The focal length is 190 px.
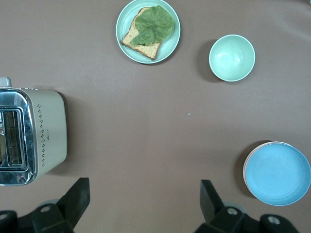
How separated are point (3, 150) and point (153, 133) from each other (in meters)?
0.410

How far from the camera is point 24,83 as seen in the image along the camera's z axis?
0.625 metres

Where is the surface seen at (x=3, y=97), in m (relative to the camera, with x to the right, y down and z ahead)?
(-0.374, -0.052, 0.455)

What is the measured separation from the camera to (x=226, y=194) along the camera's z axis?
644mm

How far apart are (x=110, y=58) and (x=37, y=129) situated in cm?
30.2

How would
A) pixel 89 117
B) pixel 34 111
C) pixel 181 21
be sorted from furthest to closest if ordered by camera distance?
pixel 89 117
pixel 181 21
pixel 34 111

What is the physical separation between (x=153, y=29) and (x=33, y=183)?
0.665m

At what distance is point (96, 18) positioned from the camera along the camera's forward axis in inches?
23.52

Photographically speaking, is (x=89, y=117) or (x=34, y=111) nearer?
(x=34, y=111)

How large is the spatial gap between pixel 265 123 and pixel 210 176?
0.829 feet

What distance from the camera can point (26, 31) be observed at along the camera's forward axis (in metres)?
0.607

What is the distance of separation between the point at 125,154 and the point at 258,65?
524mm

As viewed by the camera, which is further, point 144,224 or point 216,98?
point 144,224

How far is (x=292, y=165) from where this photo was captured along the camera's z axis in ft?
1.993

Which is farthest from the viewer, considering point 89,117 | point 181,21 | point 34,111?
point 89,117

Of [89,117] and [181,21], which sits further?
[89,117]

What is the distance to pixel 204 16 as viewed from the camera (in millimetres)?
588

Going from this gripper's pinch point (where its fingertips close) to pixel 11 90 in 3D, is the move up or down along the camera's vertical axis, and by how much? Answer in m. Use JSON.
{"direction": "up", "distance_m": 0.132}

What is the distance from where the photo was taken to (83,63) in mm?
613

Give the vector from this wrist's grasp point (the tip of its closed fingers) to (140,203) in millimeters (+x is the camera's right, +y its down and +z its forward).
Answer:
(-49, 238, 494)

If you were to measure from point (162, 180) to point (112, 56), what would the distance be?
0.445 meters

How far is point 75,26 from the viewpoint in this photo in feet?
1.974

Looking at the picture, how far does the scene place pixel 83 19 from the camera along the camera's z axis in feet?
1.965

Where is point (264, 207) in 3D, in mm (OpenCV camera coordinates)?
(371, 307, 644)

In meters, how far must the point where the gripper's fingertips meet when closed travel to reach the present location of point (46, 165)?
0.466

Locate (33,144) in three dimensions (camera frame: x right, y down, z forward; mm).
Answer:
(-310, 65, 468)

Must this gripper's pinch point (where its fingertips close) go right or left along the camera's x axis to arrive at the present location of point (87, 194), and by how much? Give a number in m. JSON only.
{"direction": "left", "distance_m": 0.045}
